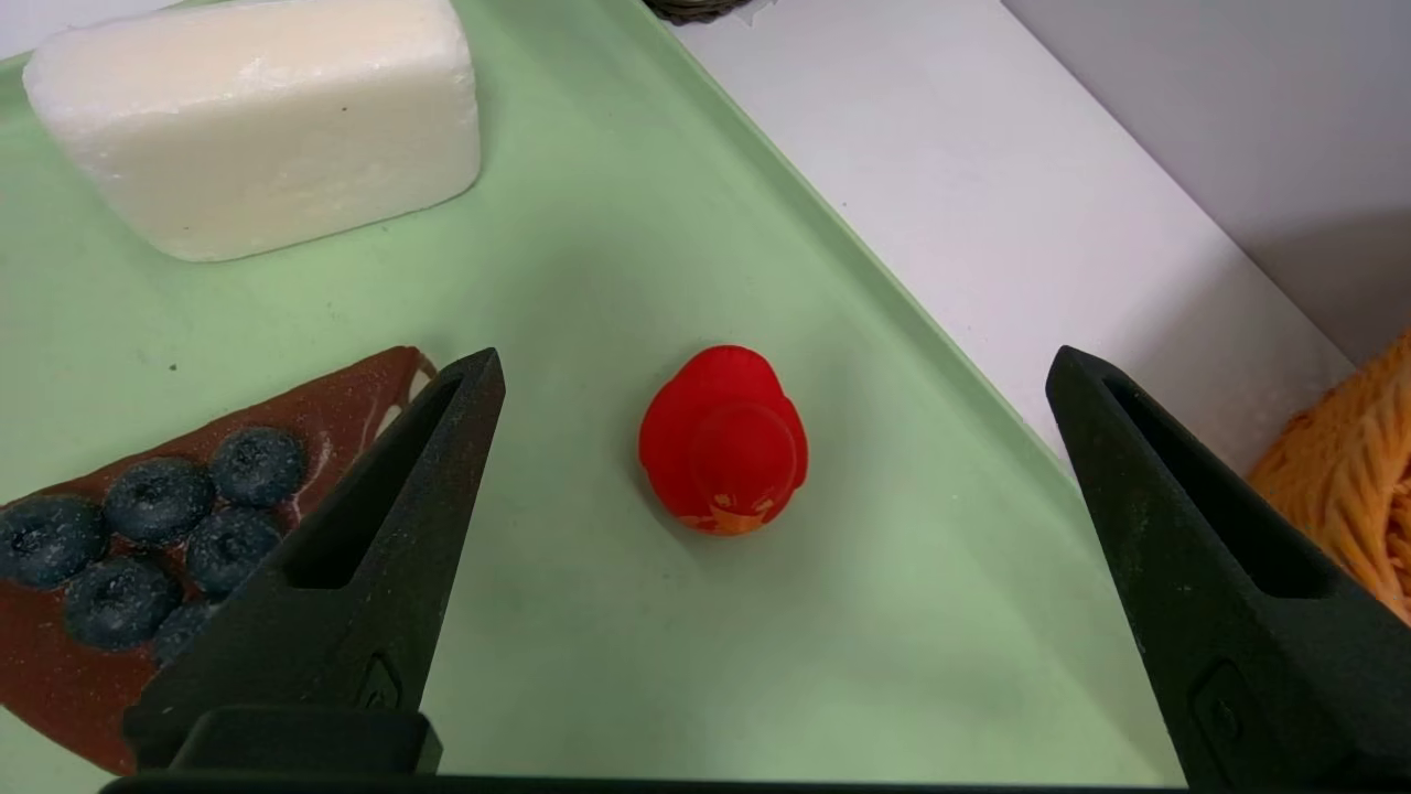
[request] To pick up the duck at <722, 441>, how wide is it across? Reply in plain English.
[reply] The real width of the duck at <722, 441> is roughly 4.4 cm.
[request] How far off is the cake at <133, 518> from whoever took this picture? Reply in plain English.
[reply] Measured from the camera, the cake at <133, 518> is 12.4 cm away.
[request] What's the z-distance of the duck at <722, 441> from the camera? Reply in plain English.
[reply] In camera coordinates, the duck at <722, 441> has a depth of 17.1 cm.
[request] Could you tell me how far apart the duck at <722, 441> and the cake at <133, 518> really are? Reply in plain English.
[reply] A string stretched from the duck at <722, 441> to the cake at <133, 518> would measure 11.5 cm.
